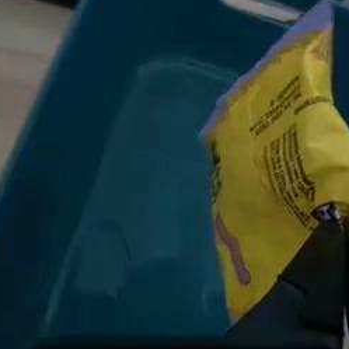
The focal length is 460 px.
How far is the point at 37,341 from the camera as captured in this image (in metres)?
0.23

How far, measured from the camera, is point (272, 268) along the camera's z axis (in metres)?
0.12

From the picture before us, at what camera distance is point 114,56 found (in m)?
0.24

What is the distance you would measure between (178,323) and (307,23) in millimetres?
171

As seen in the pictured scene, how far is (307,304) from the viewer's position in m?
0.06

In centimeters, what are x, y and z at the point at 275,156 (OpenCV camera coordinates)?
(2.6, -0.5, 11.7)

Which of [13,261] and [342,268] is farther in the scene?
[13,261]

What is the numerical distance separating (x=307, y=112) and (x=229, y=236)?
1.78 inches

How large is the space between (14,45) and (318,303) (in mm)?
248

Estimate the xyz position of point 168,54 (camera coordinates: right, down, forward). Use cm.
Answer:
(-0.2, -6.8, 26.4)

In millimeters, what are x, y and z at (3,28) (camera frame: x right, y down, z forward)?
(-90, -79, 273)

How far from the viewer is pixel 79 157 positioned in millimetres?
241

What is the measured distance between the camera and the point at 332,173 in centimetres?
10.3

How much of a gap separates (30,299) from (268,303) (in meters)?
0.19

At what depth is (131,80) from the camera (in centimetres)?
26.1

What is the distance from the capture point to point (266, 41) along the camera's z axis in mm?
236

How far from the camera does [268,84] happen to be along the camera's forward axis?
12.4 cm

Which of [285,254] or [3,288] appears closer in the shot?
[285,254]

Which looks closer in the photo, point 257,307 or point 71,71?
point 257,307

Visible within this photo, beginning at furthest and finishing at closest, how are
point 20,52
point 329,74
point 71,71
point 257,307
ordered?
point 20,52 > point 71,71 > point 329,74 > point 257,307

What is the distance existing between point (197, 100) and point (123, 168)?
0.06m

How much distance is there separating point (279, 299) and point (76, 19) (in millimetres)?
154

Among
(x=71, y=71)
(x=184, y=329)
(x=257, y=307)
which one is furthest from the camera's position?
(x=184, y=329)
